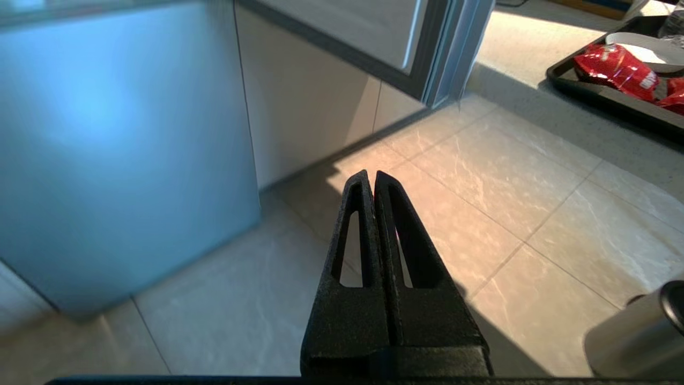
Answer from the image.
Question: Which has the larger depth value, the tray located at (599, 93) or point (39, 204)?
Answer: Point (39, 204) sits farther back.

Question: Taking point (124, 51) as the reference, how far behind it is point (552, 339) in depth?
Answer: Close to 42.2 cm.

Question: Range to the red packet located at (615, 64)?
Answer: Roughly 38.8 cm.

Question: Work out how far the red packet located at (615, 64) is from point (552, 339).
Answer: The distance is about 98.5 cm.

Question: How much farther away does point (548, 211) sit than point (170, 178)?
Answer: Just about 53.6 cm.

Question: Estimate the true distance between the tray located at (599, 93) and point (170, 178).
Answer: Straight line: 89.2 cm.

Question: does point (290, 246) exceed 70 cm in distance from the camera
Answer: yes

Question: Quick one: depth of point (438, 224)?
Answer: Point (438, 224) sits about 134.4 cm away.

